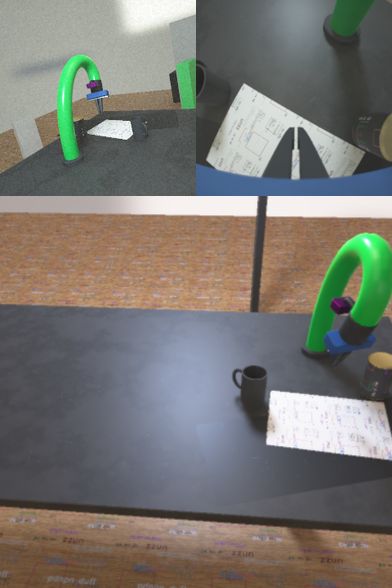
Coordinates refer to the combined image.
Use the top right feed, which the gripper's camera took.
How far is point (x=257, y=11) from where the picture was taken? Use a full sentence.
Point (x=257, y=11) is at a depth of 30.1 centimeters.
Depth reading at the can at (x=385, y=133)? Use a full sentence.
The estimated depth of the can at (x=385, y=133) from the camera is 13.7 centimeters.
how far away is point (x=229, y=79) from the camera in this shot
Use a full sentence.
Point (x=229, y=79) appears at a camera distance of 27.5 centimeters.
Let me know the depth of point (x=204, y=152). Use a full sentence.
Seen from the camera, point (x=204, y=152) lies at a depth of 25.3 centimeters.
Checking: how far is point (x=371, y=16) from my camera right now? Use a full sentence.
The scene depth at point (x=371, y=16) is 28.5 centimeters.
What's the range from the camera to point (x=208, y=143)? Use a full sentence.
From the lens, point (x=208, y=143) is about 25.6 centimeters away.
